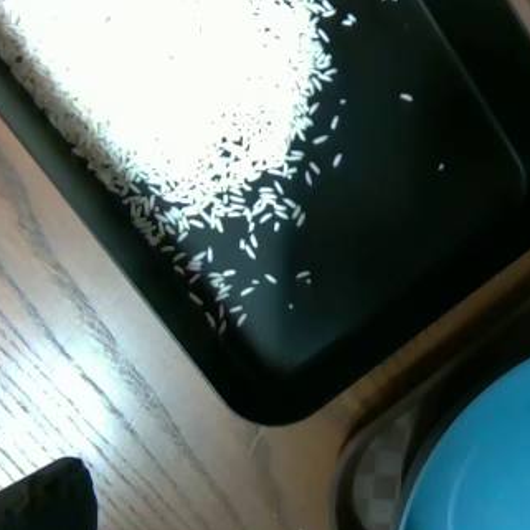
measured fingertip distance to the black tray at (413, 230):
6.9 in.
